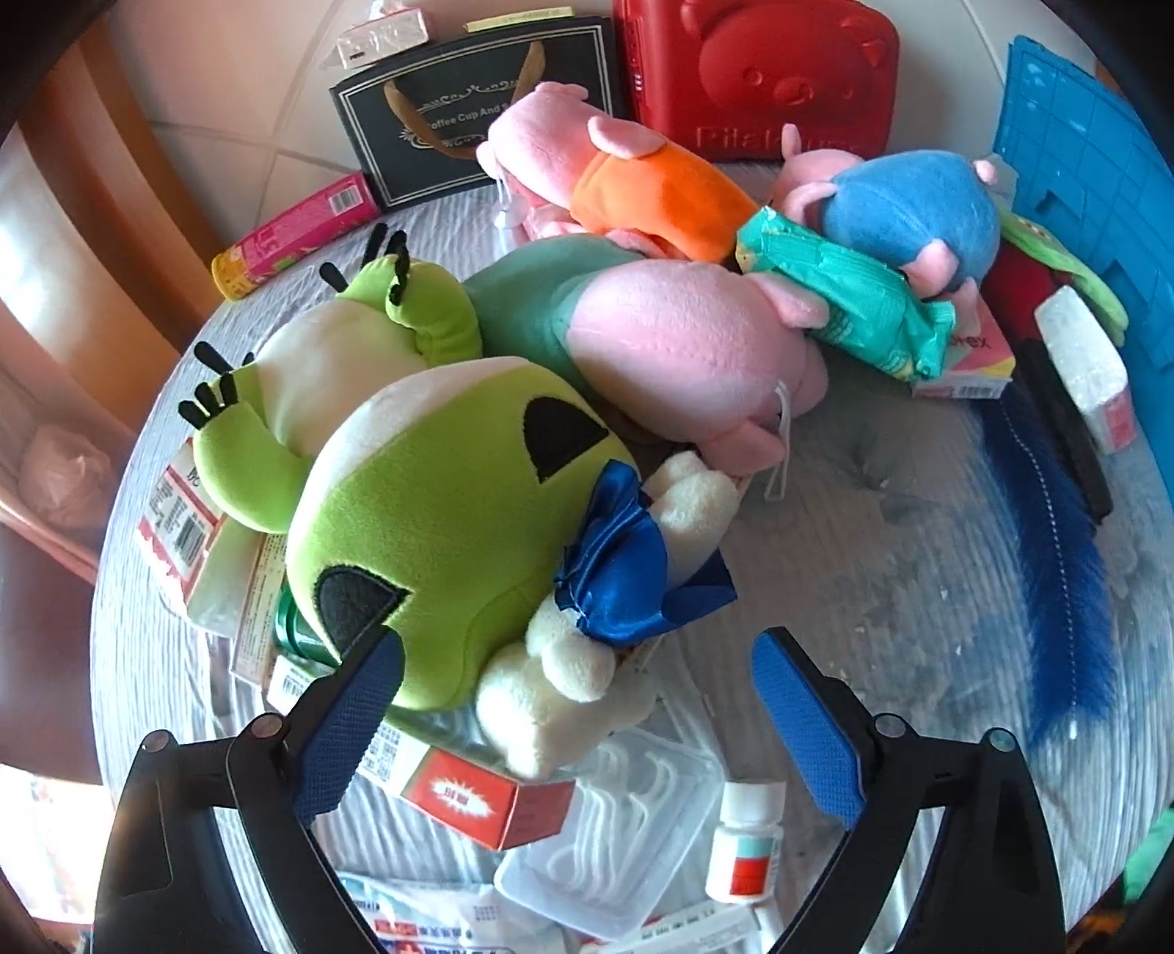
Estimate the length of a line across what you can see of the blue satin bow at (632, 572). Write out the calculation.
Actual size: about 3.2 cm
Edge pixels: (579, 628), (663, 540)
Size in pixels = sqrt((663 - 579)^2 + (628 - 540)^2) = 122 px
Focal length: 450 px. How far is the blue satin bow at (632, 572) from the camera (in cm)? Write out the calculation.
Depth = focal length * actual size / size in pixels = 450 * 3.2 / 122 = 11.8 cm
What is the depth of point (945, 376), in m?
0.19
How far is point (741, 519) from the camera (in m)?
0.21
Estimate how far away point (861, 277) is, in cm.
12.9
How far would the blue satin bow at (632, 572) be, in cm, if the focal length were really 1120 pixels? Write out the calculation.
Depth = focal length * actual size / size in pixels = 1120 * 3.2 / 122 = 29.4 cm
